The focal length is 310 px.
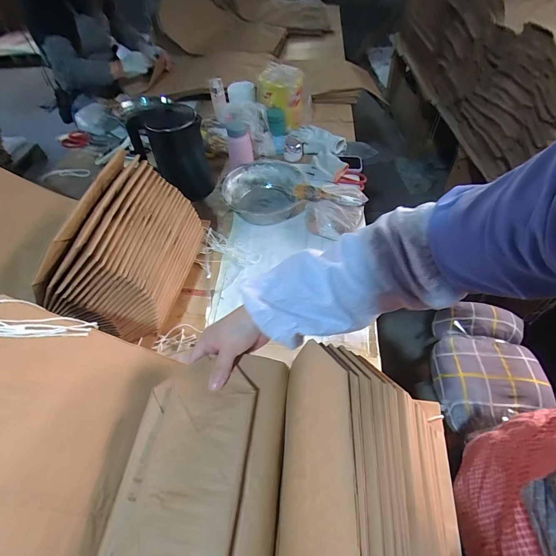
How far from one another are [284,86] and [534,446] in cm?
113.1

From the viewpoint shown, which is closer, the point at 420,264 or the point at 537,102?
the point at 420,264

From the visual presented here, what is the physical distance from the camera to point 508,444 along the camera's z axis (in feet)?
1.520

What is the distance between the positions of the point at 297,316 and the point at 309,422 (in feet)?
0.390

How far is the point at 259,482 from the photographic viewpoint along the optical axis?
33.6 cm

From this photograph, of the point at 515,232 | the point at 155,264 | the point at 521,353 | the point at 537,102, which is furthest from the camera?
the point at 537,102

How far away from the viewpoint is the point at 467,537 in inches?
19.25

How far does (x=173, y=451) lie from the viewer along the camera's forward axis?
1.121 ft

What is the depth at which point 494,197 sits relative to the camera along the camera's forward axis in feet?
0.825

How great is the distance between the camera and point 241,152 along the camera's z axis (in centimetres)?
98.2

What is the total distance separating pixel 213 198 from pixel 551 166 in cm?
85.0

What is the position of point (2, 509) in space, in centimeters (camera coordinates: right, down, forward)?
(-27.8, 23.4, 31.5)

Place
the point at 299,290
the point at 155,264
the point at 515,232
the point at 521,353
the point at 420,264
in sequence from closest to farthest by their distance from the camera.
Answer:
the point at 515,232 < the point at 420,264 < the point at 299,290 < the point at 155,264 < the point at 521,353

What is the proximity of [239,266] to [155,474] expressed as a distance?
0.493 metres

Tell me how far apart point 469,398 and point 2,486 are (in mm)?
829

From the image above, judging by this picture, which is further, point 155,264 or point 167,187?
point 167,187

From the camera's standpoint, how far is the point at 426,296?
331 mm

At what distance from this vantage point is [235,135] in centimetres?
93.8

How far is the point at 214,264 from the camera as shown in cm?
76.8

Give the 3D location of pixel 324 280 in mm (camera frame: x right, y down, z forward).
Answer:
(52, 3, 355)

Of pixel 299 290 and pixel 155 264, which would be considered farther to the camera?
pixel 155 264

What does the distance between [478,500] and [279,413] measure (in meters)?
0.364

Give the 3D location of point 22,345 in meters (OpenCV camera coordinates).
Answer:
(-0.308, 0.081, 0.376)
